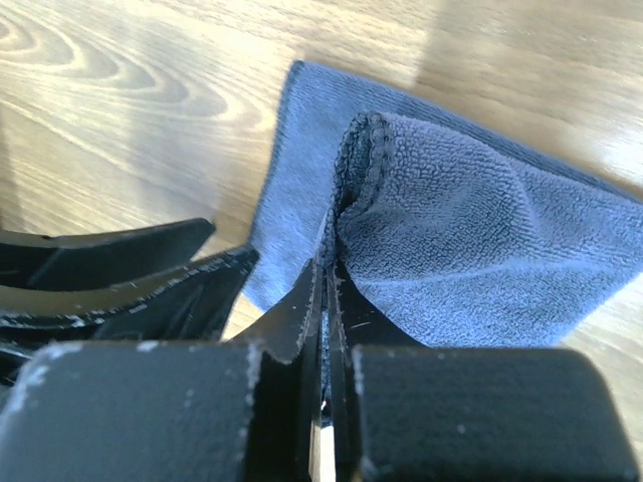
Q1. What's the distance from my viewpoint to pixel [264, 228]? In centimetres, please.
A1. 22.2

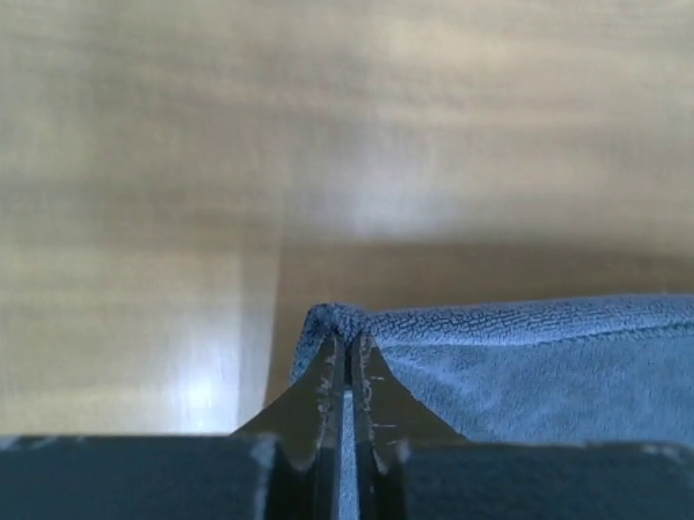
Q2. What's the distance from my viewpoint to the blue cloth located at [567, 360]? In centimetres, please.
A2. 22.4

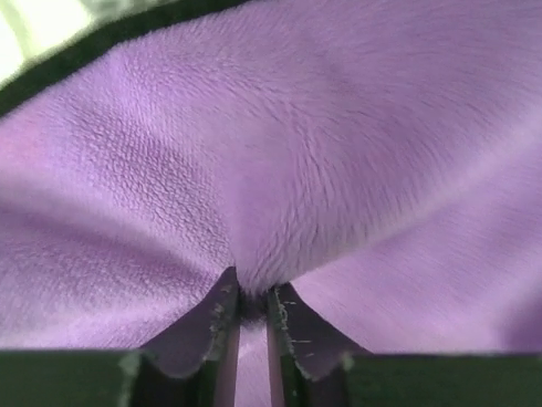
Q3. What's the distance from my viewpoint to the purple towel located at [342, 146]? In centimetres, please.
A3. 13.7

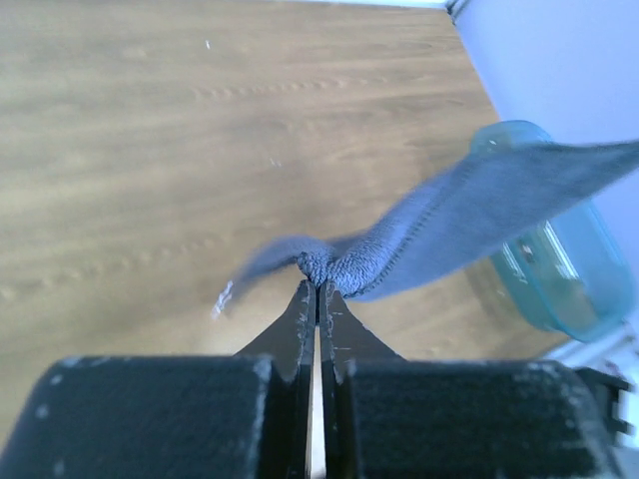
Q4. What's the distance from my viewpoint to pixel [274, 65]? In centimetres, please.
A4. 62.2

